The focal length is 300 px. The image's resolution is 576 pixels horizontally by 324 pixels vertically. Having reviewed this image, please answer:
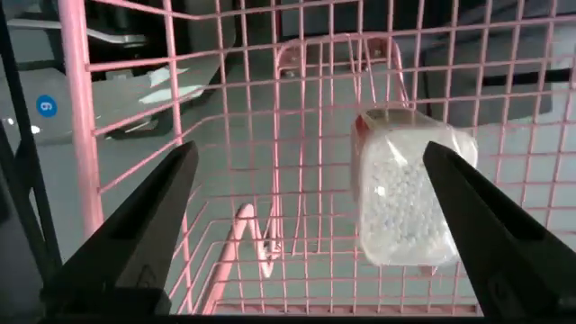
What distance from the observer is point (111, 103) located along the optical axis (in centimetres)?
63.8

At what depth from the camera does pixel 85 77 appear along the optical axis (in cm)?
13.1

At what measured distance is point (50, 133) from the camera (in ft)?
2.154

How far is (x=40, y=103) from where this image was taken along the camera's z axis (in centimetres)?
63.4

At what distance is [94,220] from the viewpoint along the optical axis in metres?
0.143

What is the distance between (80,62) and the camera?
0.128m

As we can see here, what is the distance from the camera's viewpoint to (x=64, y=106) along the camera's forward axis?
638mm

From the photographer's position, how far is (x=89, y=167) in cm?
13.8

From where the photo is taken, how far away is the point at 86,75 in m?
0.132
